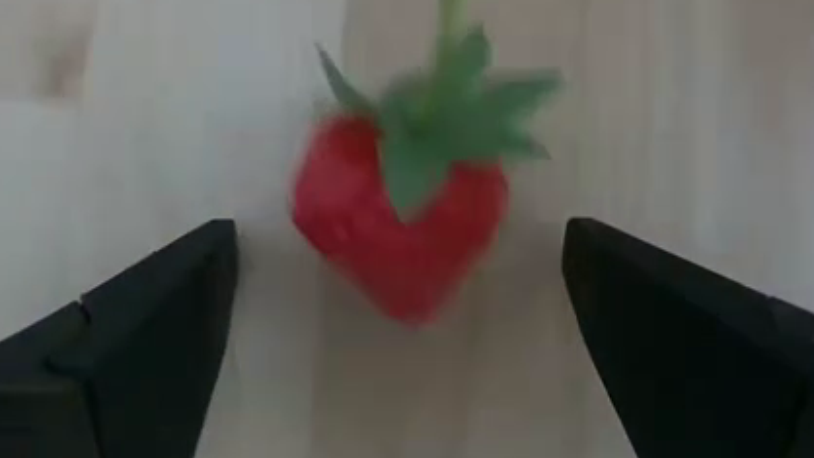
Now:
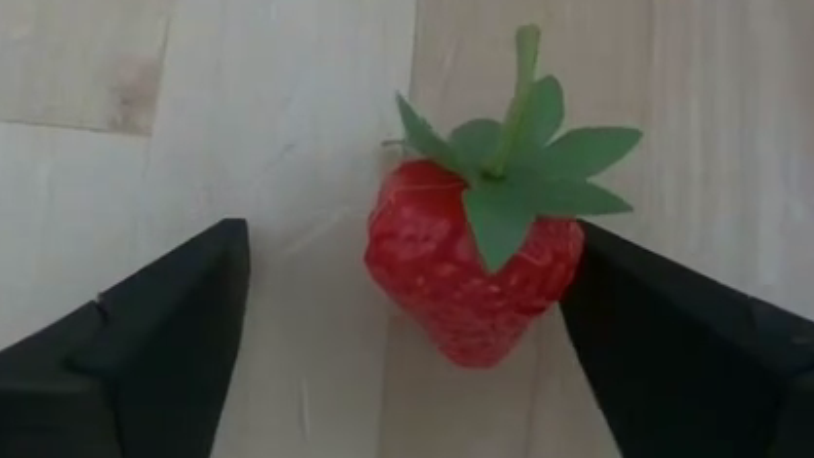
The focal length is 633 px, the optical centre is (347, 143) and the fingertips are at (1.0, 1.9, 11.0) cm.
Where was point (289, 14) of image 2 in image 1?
out of view
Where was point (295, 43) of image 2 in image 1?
[223, 1]
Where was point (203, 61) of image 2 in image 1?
[132, 23]
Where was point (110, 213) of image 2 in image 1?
[40, 183]
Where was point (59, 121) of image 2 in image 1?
out of view
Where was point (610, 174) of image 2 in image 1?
[538, 128]
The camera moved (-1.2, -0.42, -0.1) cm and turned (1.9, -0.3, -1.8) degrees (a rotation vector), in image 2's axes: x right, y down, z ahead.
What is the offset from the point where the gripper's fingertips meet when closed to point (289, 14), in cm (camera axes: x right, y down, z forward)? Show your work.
Match in image 1: out of view, so can't triangulate
Depth ≈ 12.3 cm
Right of the camera = (x - centre x) · depth / focal length = (289 - 347) · 12.3 / 633 = -1.1 cm
Down from the camera = (y - centre y) · depth / focal length = (14 - 143) · 12.3 / 633 = -2.5 cm
Offset = (right, down, depth) - fingertips = (-1.1, -2.5, 12.3) - (1.0, 1.9, 11.0) = (-2.1, -4.4, 1.3) cm
Between the fingers? no
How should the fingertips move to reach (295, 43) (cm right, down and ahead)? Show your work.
Match in image 1: (223, 1)
Lens distortion: small
Without the rotation = (223, 1) rotated by (-1.9, 0.3, 1.8) degrees = (231, 19)
Disparity in x = 231 - 295 = -64 px
Pixels from centre = 231 - 347 = -116 px
Depth = (focal length · move right - pixels from centre · move ahead) / disparity = (633 · (-1.2) - (-116) · (-0.1)) / (-64) = (-759.6 - 11.6) / (-64) = -771.2 / (-64) = 12.1 cm
Right of the camera = (x - centre x) · depth / focal length = (295 - 347) · 12.1 / 633 = -1.0 cm
Down from the camera = (y - centre y) · depth / focal length = (43 - 143) · 12.1 / 633 = -1.9 cm
Offset = (right, down, depth) - fingertips = (-1.0, -1.9, 12.1) - (1.0, 1.9, 11.0) = (-2.0, -3.8, 1.1) cm
Between the fingers? no
